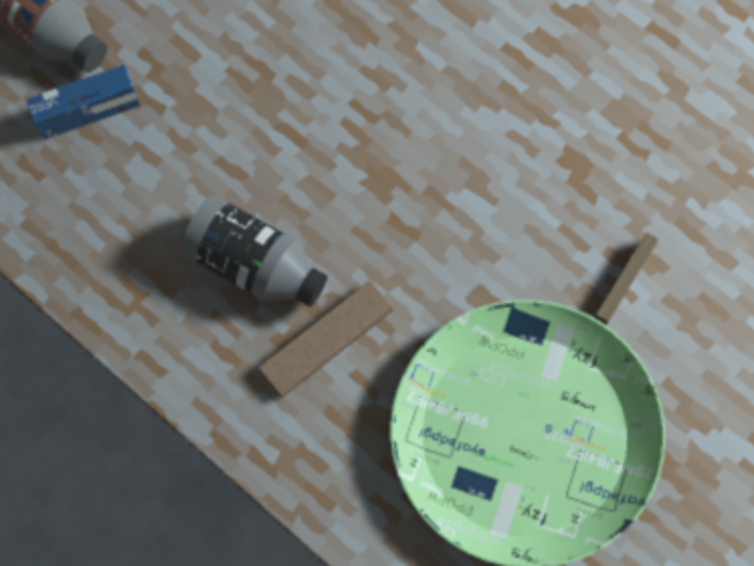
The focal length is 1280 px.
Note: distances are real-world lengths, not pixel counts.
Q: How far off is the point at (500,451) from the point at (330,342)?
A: ~16 cm
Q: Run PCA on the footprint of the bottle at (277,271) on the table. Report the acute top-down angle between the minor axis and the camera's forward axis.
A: ~30°
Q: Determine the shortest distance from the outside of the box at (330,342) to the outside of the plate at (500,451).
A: ~4 cm
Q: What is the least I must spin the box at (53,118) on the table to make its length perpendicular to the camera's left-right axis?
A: ~69°
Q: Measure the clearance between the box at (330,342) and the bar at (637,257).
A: ~16 cm
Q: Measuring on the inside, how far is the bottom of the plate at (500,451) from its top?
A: ~2 cm
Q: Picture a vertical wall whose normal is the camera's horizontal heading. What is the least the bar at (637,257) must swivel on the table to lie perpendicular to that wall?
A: ~30°
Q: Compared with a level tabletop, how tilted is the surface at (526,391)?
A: ~0°
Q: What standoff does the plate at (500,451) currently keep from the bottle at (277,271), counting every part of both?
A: ~9 cm
